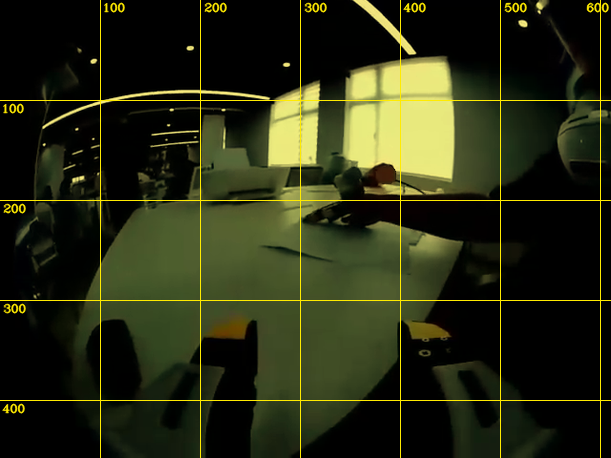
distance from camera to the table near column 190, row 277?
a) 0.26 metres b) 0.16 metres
a
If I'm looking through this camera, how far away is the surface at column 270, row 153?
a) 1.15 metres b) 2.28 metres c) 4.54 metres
c
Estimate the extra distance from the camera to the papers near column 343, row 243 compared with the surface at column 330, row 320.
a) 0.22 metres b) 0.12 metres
a
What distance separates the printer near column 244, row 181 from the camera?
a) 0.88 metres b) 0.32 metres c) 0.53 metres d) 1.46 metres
a
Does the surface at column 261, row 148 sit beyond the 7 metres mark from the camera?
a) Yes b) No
b
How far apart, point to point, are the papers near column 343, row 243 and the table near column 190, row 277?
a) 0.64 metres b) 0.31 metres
b
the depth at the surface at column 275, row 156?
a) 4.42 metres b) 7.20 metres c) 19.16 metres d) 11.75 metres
a
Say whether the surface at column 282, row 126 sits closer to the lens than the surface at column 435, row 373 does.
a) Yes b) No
b
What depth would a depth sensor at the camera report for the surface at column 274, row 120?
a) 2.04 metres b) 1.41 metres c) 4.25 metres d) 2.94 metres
c
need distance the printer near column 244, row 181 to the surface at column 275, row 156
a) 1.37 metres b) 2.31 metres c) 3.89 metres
c
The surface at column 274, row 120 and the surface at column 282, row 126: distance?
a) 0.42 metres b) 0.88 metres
a
